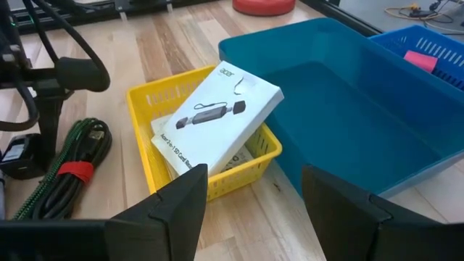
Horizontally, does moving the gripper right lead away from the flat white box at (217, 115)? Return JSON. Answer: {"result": true}
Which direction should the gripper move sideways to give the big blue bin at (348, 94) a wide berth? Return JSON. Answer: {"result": "left"}
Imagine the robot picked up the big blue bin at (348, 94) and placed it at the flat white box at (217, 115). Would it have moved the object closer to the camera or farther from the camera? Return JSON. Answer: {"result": "closer"}
